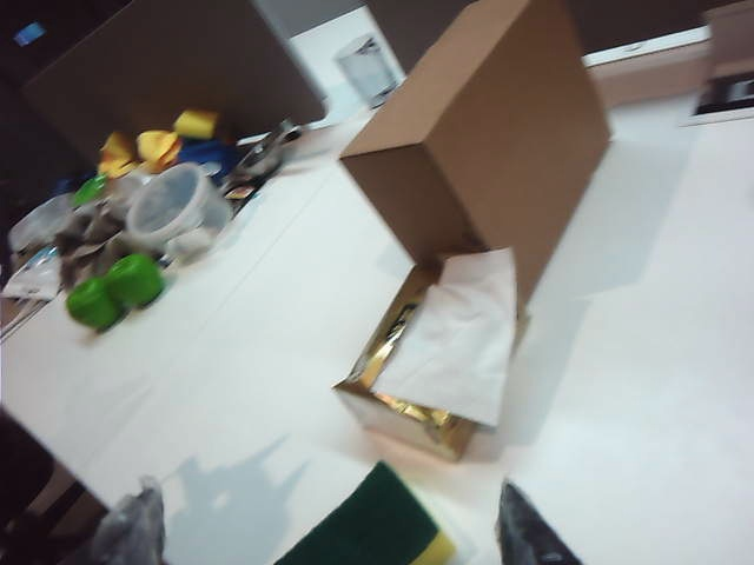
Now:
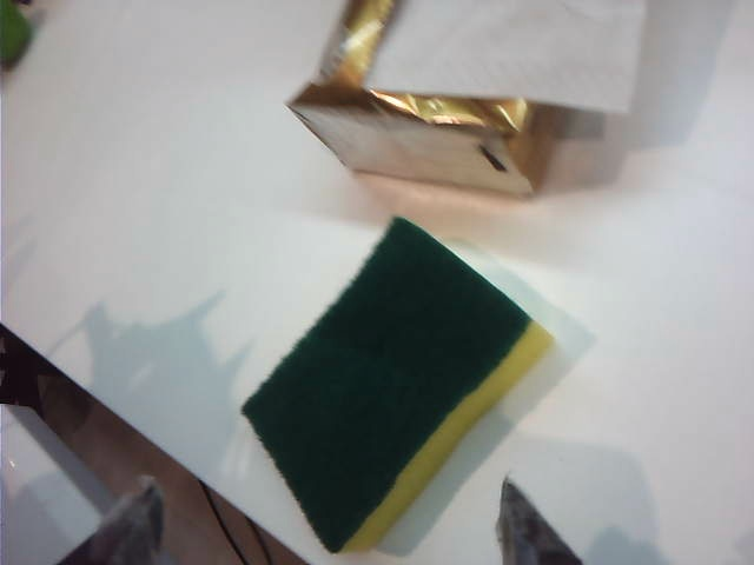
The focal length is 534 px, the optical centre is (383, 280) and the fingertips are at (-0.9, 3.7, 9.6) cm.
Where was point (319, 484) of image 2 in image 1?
out of view
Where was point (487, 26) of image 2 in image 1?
[433, 370]
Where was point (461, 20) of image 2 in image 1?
[422, 366]
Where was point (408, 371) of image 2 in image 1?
[372, 553]
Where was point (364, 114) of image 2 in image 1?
[369, 402]
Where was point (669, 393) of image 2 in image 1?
out of view
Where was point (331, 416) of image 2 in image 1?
out of view
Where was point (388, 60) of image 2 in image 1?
[385, 377]
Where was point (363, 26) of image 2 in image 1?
[375, 356]
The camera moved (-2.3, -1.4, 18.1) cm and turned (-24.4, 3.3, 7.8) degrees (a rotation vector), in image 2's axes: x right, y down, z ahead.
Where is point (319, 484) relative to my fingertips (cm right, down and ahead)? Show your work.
In image 1: out of view, so can't triangulate
Depth by eye ≈ 18.8 cm
Right of the camera = (x − centre x) × depth / focal length = (319 − 383) × 18.8 / 534 = -2.3 cm
Down from the camera = (y − centre y) × depth / focal length = (484 − 280) × 18.8 / 534 = 7.2 cm
Offset = (right, down, depth) − fingertips = (-2.3, 7.2, 18.8) − (-0.9, 3.7, 9.6) = (-1.4, 3.5, 9.2) cm
Between the fingers? no
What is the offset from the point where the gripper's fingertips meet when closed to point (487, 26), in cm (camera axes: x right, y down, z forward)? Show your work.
In image 1: (433, 370)
Lens distortion: small
With the camera's turn undone = (433, 370) rotated by (24.4, -3.3, -7.8) degrees = (399, 134)
Parallax in y = 134 − 26 = 108 px
Pixels from centre = 134 − 280 = -146 px
Depth = (focal length × move down − pixels from centre × move ahead) / parallax = (534 × (-1.4) − (-146) × 18.1) / 108 = (-747.6 − (-2642.6)) / 108 = 1895 / 108 = 17.5 cm
Right of the camera = (x − centre x) × depth / focal length = (487 − 383) × 17.5 / 534 = 3.4 cm
Down from the camera = (y − centre y) × depth / focal length = (26 − 280) × 17.5 / 534 = -8.3 cm
Offset = (right, down, depth) − fingertips = (3.4, -8.3, 17.5) − (-0.9, 3.7, 9.6) = (4.3, -12.0, 7.9) cm
Between the fingers? no
